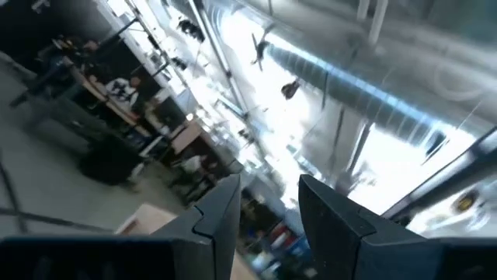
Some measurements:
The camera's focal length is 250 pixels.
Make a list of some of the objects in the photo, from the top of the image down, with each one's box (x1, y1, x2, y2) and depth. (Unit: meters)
1. silver ventilation duct: [206, 0, 492, 146]; 2.069 m
2. wooden desk: [70, 67, 151, 137]; 3.043 m
3. wooden desk: [172, 121, 203, 155]; 5.147 m
4. black bag: [79, 136, 142, 185]; 3.215 m

